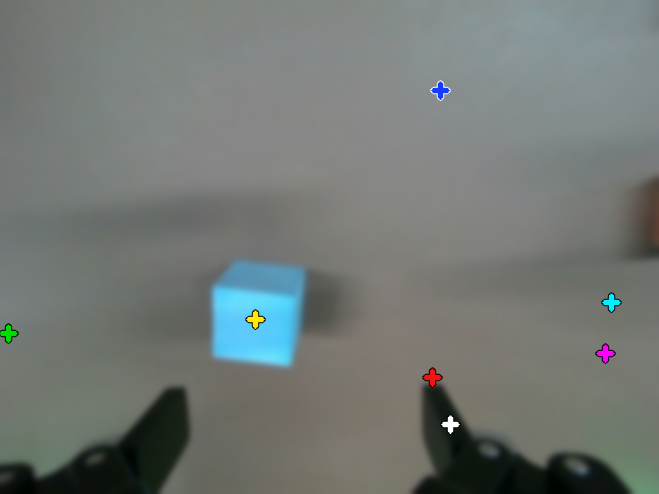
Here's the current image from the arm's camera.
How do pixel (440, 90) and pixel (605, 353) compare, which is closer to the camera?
Pixel (440, 90)
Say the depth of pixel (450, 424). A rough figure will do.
5 inches
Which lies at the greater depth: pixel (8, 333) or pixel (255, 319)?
Pixel (8, 333)
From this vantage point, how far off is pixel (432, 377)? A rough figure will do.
14 inches
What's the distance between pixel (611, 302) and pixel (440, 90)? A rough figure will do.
9 inches
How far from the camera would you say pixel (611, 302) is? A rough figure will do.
13 inches
